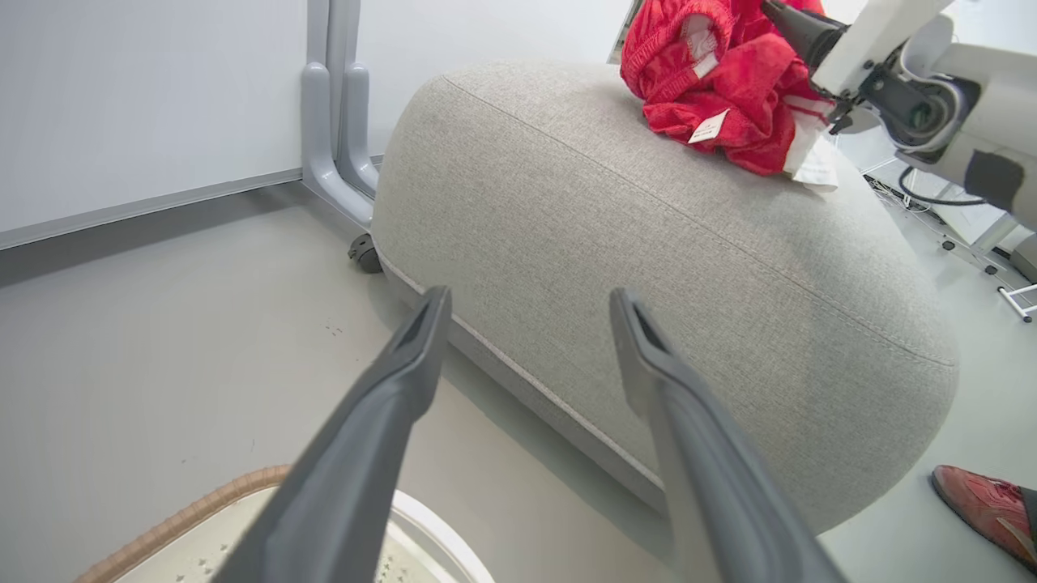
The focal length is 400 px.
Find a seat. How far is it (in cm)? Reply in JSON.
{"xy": [647, 268], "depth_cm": 30.4}
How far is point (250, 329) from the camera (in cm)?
47.0
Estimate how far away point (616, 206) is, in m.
0.313
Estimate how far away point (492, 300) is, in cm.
38.8
